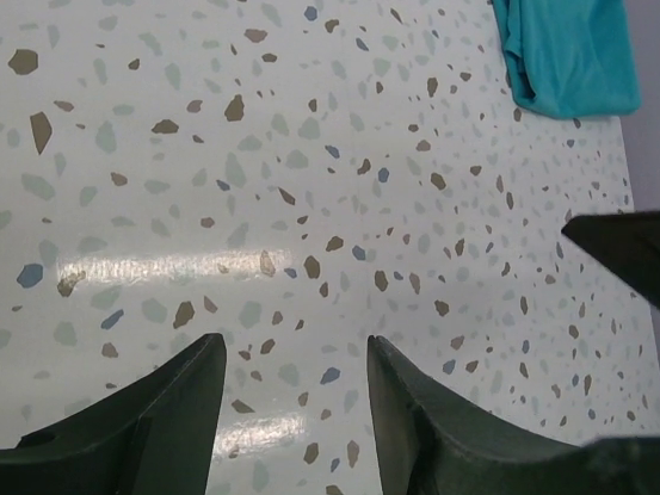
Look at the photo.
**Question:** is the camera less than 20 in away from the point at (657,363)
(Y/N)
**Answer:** N

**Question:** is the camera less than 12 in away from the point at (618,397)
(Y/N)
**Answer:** N

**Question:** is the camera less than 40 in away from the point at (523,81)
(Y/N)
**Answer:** Y

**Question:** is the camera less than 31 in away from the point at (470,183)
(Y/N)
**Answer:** Y

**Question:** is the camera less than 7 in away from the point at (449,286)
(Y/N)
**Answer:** N

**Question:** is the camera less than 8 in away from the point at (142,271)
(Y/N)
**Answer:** N

